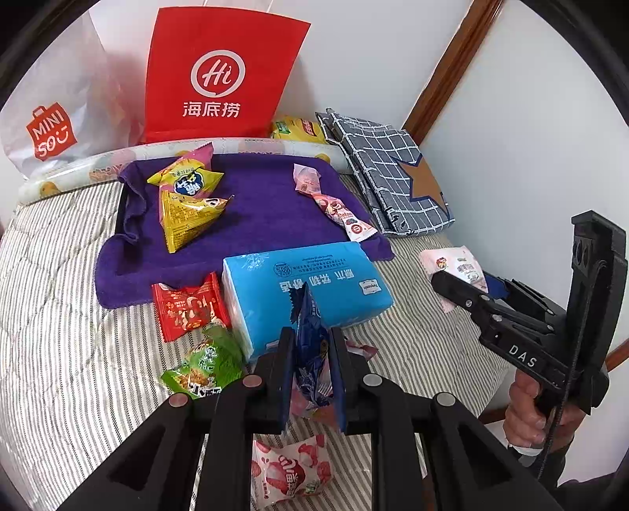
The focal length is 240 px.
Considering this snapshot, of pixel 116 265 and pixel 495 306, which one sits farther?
pixel 116 265

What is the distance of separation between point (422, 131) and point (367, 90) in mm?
229

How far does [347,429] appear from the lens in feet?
0.201

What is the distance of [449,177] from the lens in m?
0.570

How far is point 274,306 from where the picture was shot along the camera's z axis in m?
0.190

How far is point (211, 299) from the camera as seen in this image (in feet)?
0.687

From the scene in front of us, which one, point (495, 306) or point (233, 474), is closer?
point (233, 474)

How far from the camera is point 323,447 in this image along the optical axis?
0.579ft

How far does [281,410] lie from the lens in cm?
6.5

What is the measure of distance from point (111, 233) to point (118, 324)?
126mm

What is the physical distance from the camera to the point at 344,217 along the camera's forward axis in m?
0.320

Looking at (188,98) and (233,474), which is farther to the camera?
(188,98)

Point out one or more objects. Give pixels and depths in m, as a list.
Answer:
- purple towel-covered tray [256,212]: 0.320 m
- dark blue snack packet [311,346]: 0.112 m
- red packet [189,307]: 0.195 m
- green packet [205,366]: 0.154 m
- pink wrapped candy [309,179]: 0.363 m
- strawberry-printed packet [291,472]: 0.146 m

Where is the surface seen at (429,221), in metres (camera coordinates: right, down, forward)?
(0.254, -0.112, 0.465)

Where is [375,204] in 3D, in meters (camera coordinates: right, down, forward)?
(0.114, -0.122, 0.404)

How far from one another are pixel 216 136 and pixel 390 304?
37.7 cm

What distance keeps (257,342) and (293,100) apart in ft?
1.707

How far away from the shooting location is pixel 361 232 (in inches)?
12.12
